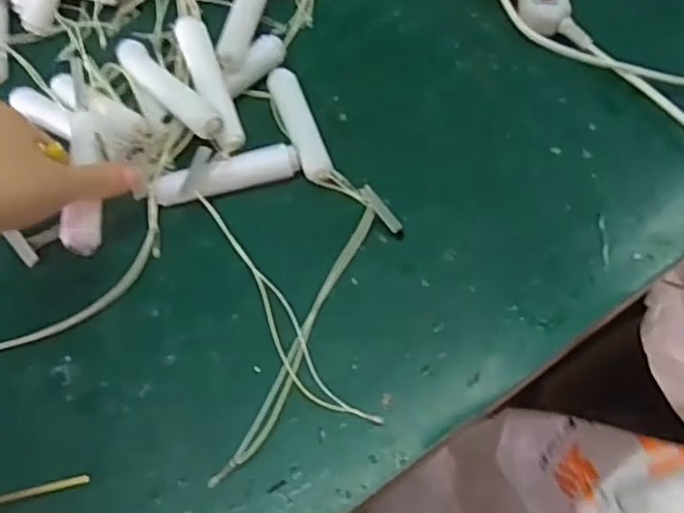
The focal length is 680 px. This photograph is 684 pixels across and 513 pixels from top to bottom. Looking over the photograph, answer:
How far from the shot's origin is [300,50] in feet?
1.631

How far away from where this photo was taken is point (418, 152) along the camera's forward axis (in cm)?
44.2

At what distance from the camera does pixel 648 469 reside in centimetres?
59.6

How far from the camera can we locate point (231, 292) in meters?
0.391

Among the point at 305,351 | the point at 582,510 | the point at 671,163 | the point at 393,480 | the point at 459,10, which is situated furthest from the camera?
the point at 582,510

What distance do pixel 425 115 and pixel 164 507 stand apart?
0.291m

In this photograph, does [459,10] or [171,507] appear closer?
[171,507]

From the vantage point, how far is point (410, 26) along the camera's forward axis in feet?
1.676

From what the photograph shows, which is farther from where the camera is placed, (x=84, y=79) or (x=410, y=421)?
(x=84, y=79)

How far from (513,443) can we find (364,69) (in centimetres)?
49.0

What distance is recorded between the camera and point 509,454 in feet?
2.550

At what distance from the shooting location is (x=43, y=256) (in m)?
0.417

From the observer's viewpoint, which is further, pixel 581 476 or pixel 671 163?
pixel 581 476

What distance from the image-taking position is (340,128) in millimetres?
457

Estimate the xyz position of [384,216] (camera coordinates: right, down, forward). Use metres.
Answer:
(0.026, -0.023, 0.405)

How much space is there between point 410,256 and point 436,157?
0.254 feet

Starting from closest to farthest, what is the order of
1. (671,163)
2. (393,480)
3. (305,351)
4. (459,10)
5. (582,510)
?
(393,480) → (305,351) → (671,163) → (459,10) → (582,510)

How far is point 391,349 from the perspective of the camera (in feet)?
1.217

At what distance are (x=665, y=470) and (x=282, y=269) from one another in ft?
1.383

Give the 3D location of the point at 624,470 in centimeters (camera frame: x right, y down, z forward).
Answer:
(26.4, 20.0, 60.8)

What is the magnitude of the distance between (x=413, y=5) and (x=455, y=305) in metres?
0.260

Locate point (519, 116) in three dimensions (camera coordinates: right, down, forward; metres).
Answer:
(0.120, -0.093, 0.454)

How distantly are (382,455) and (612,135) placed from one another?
0.263m
